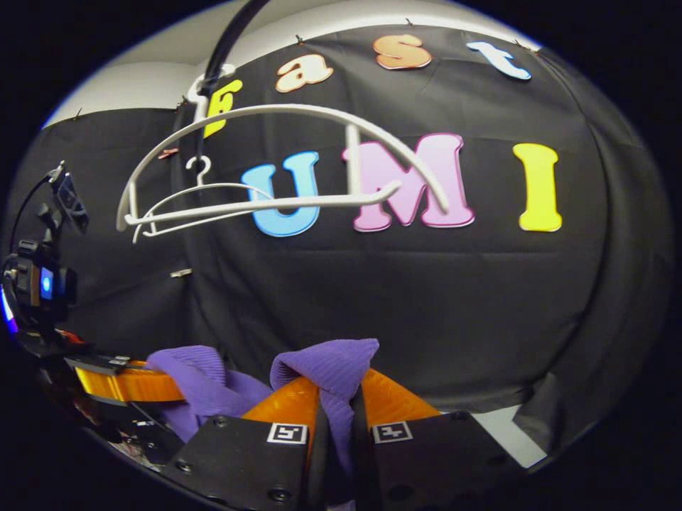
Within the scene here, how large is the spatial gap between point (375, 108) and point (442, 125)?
0.200 m

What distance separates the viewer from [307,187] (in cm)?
67.2

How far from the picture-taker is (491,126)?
422mm

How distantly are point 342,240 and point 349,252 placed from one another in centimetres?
4.4

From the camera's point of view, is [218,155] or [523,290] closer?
[523,290]

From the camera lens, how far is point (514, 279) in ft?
1.696

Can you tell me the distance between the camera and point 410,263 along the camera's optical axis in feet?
2.056

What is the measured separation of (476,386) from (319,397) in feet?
3.102

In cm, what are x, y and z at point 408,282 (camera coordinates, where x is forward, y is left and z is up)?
(64.2, -19.8, -8.8)

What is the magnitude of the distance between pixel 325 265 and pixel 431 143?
0.525 m

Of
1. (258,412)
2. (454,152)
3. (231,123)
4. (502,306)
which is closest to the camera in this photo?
(258,412)

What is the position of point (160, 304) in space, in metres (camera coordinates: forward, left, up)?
(0.769, 0.826, -0.250)

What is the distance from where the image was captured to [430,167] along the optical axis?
1.721 ft

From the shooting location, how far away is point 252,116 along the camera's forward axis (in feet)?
2.136

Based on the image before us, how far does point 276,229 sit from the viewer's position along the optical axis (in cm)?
75.3

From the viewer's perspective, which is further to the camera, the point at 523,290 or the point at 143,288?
the point at 143,288

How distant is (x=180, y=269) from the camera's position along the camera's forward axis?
0.860 m

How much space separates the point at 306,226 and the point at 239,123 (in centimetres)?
55.5

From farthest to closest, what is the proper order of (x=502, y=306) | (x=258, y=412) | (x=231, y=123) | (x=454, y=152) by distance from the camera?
(x=231, y=123), (x=502, y=306), (x=454, y=152), (x=258, y=412)

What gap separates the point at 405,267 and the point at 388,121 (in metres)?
0.482

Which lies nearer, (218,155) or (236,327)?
(218,155)

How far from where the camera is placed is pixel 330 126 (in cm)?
58.8

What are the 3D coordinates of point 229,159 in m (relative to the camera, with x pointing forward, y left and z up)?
(0.733, 0.432, 0.429)
